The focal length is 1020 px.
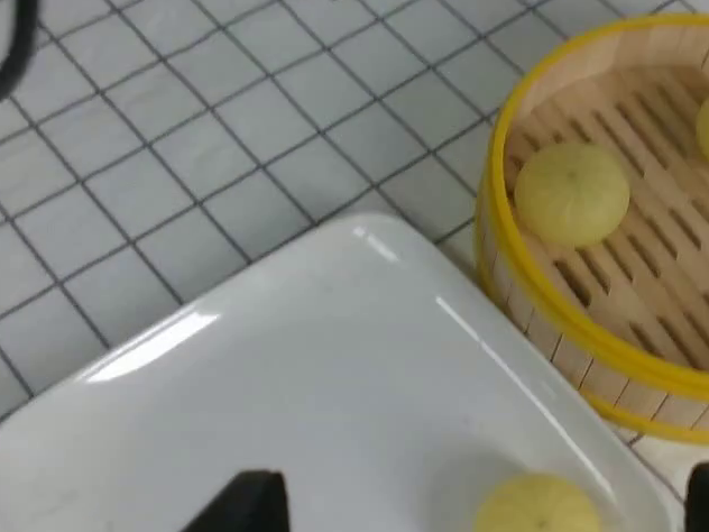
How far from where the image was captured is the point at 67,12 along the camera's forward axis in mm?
641

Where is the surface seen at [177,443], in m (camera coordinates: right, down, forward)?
(-0.081, 0.083, 0.480)

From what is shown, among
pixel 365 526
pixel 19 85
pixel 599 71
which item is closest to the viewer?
pixel 365 526

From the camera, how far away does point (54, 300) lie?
530 millimetres

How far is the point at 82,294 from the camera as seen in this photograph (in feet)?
1.743

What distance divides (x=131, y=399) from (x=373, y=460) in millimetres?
117

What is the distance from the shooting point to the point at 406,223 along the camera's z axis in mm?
520

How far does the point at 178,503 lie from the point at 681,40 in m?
0.356

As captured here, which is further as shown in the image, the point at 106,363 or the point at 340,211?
the point at 340,211

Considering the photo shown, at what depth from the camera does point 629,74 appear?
1.837 ft

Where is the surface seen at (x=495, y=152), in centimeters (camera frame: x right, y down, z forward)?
(6.8, -5.6, 49.1)

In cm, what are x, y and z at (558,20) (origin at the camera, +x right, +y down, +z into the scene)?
(12.8, -15.4, 63.4)

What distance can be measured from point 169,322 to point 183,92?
16.8cm

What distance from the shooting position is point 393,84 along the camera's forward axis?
1.990 ft

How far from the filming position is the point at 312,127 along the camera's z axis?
0.589 metres

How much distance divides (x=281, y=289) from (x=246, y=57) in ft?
0.567

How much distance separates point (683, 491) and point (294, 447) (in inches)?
7.23

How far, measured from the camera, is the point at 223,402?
0.491 meters

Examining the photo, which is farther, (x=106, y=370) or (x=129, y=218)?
(x=129, y=218)

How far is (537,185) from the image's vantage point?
19.31 inches

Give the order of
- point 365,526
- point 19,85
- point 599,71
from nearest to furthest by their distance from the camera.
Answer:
point 365,526 → point 599,71 → point 19,85

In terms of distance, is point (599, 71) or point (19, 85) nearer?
point (599, 71)

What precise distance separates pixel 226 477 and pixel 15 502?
0.293 feet
